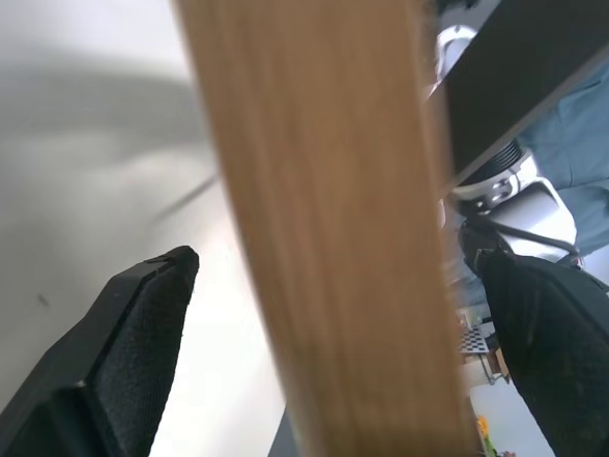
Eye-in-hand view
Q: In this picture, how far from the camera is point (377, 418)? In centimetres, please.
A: 7 cm.
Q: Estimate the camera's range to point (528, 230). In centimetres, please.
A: 30 cm.
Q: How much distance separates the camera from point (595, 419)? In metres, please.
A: 0.06 m.
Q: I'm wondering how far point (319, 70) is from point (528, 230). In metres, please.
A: 0.29 m.
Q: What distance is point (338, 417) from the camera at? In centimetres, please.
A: 7 cm.
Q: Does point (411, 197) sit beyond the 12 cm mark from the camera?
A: No.
